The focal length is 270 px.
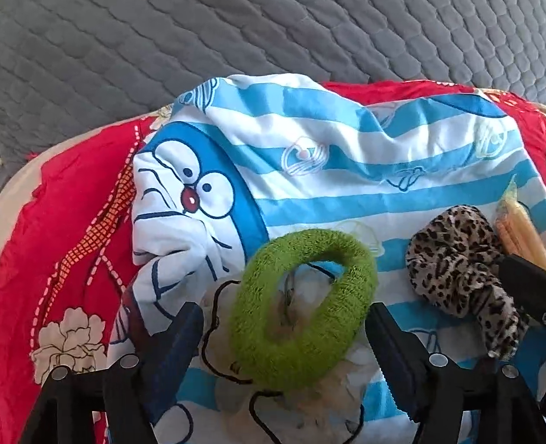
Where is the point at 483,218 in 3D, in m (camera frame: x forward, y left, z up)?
(0.139, -0.141, 0.004)

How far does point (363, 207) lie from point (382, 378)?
119 millimetres

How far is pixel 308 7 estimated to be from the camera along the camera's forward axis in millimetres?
294

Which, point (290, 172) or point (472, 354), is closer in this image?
point (472, 354)

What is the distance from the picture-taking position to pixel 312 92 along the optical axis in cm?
16.3

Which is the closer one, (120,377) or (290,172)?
(120,377)

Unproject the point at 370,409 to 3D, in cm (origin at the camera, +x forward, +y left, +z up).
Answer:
(10.9, -5.1, -9.9)

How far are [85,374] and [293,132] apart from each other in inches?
6.66

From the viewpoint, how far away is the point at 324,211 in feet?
0.63

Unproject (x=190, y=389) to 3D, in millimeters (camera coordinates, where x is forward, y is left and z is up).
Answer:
(111, 43, -83)

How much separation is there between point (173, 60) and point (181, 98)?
9.69 inches

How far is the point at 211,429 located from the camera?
96 mm

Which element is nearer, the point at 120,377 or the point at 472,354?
the point at 120,377

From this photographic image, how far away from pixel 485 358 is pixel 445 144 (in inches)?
5.71

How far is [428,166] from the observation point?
0.16 metres

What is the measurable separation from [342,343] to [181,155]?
141 mm

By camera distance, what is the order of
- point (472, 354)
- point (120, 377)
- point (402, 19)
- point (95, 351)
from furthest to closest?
1. point (402, 19)
2. point (95, 351)
3. point (472, 354)
4. point (120, 377)

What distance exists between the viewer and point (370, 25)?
312 mm

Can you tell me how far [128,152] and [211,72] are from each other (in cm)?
18.8

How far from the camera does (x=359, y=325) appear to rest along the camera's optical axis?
101 mm

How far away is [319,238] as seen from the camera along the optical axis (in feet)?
0.43

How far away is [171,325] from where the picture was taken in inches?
3.46

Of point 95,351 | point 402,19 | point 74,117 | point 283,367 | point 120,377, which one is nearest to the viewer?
point 120,377
